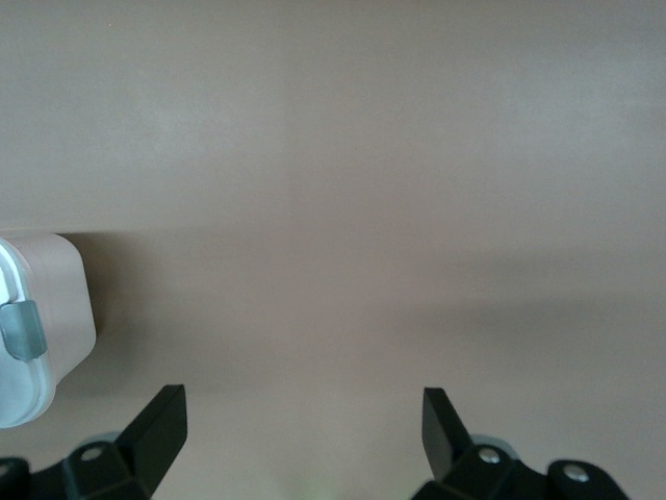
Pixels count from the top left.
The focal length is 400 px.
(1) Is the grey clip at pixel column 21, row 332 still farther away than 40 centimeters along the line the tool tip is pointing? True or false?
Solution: False
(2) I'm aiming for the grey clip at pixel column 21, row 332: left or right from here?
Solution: Left
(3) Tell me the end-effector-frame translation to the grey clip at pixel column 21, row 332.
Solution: 32.8 centimeters to the left / 5.9 centimeters down / 26.8 centimeters forward
